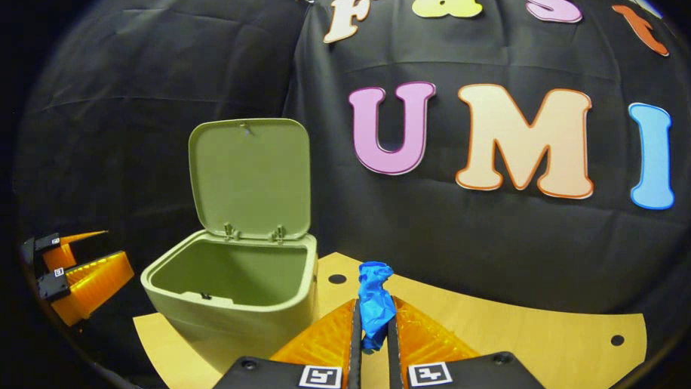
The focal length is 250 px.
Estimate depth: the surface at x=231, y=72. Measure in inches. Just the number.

31.9

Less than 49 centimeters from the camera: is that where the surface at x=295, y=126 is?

Yep

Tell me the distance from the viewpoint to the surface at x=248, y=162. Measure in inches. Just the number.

13.5

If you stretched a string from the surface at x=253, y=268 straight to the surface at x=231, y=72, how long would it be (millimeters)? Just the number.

882

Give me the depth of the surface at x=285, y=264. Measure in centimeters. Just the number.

36.1

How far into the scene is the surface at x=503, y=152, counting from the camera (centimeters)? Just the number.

49.1

